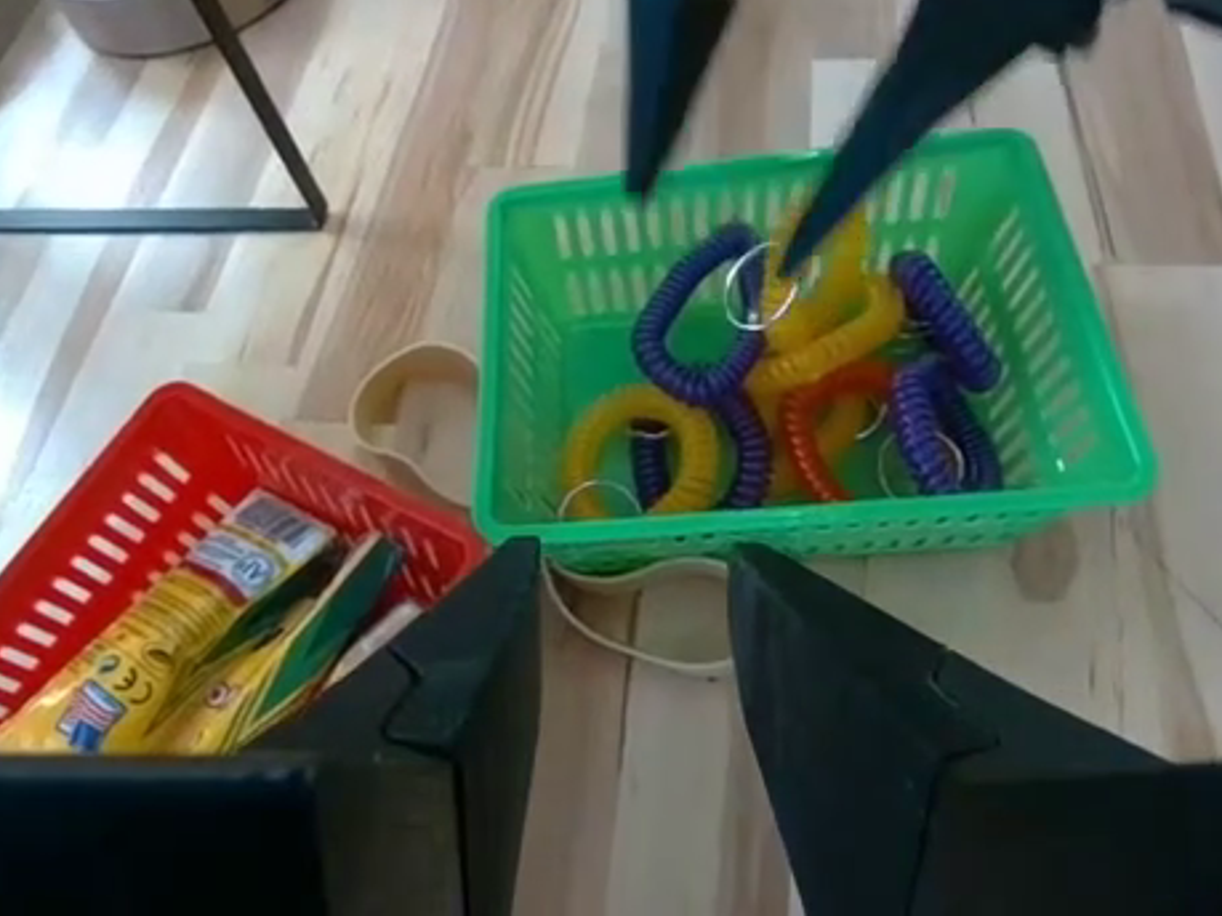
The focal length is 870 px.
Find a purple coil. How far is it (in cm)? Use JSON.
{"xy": [933, 302], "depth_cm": 23.8}
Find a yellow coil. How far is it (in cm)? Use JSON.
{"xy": [784, 371], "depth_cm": 24.5}
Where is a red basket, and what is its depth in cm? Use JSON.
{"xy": [193, 454], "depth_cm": 24.9}
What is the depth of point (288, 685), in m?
0.209
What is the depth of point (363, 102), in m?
0.375
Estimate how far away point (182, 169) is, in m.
0.376
